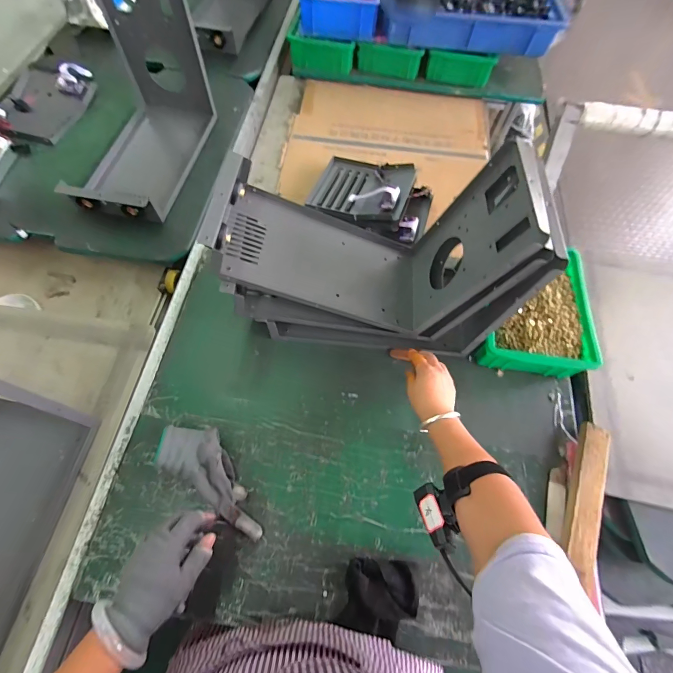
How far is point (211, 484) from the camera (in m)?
0.48
